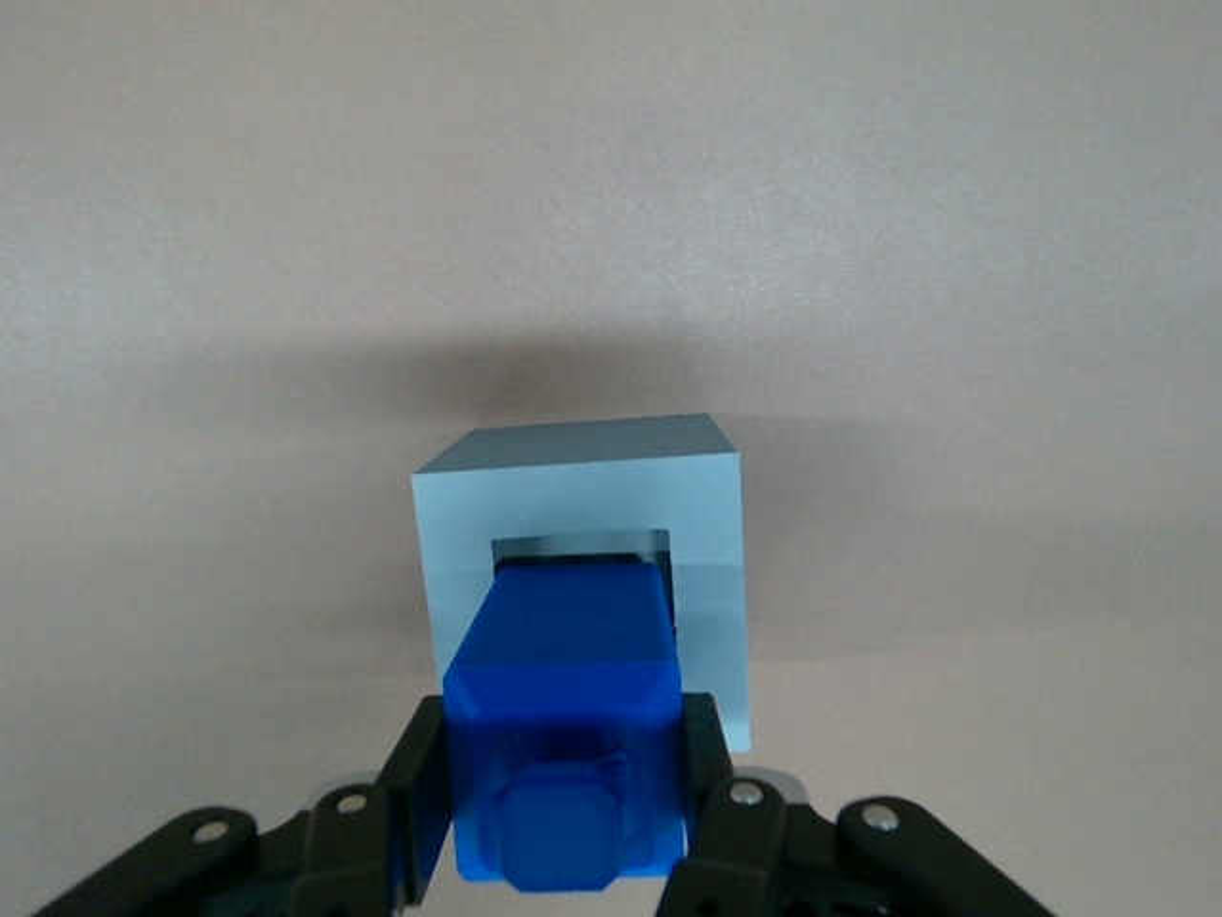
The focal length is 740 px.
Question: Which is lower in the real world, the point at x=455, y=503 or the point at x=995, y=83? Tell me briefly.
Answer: It's the point at x=995, y=83.

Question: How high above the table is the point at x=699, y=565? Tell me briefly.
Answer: It's 79 millimetres up.

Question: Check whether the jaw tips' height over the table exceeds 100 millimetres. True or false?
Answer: True

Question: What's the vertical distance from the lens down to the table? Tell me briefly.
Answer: The camera is at 273 millimetres.

